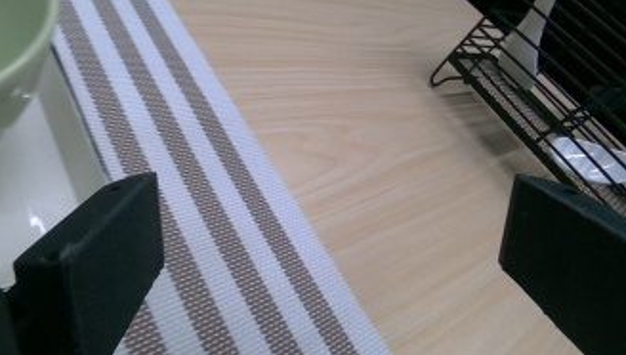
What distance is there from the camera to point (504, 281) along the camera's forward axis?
0.795 feet

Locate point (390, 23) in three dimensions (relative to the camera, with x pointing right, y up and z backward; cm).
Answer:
(7.7, 15.4, -41.2)

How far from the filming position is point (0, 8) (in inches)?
5.12

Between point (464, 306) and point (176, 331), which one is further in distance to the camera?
point (464, 306)

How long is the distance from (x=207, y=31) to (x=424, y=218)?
0.177 metres

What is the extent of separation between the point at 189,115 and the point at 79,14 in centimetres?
8.5

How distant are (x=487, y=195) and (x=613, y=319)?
9.14 inches

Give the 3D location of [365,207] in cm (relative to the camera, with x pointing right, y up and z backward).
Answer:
(2.8, -1.6, -22.7)

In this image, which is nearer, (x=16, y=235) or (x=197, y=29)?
(x=16, y=235)

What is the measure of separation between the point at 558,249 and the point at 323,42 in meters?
0.268

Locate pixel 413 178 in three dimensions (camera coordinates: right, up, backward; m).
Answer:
(0.063, 0.000, -0.263)

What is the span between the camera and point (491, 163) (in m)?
0.326

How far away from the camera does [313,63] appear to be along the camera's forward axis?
0.964 ft

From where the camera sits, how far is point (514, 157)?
0.352m

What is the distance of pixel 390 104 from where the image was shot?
1.018 ft

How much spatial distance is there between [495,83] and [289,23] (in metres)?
0.187

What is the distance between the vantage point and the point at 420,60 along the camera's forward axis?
38.9 centimetres

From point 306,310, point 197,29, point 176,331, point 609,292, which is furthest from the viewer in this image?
point 197,29

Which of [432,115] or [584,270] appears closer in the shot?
[584,270]

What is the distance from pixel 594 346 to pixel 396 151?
0.203m

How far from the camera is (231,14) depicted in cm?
28.5

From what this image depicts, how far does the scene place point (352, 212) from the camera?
21.9 cm

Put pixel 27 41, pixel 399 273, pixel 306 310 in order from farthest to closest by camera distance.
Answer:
pixel 399 273, pixel 306 310, pixel 27 41
